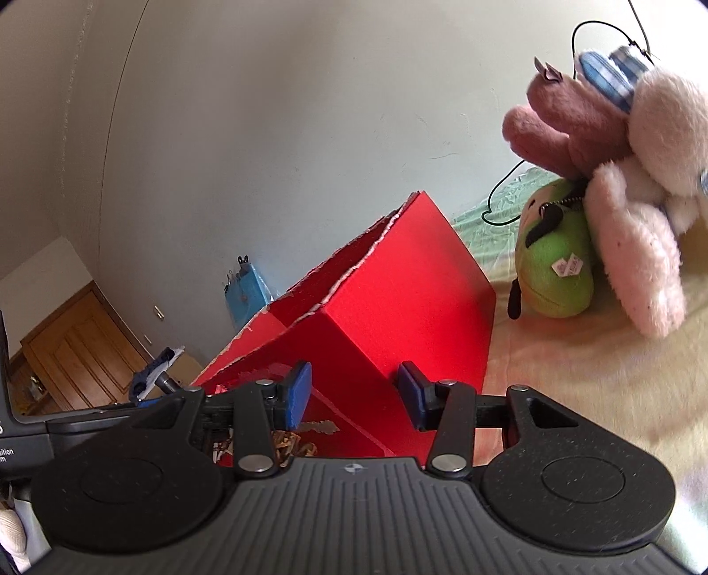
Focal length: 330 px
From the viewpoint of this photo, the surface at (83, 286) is 74.1 in away.
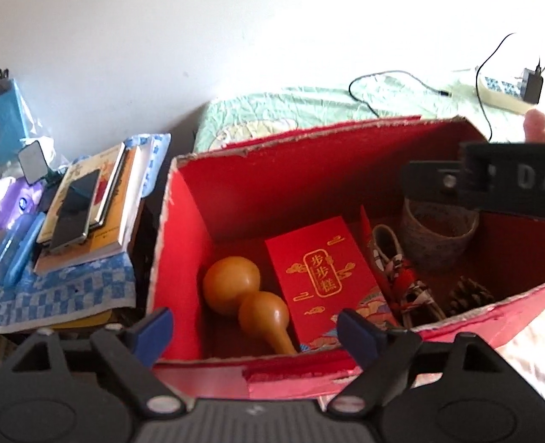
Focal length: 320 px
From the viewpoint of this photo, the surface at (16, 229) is 17.3 in away.
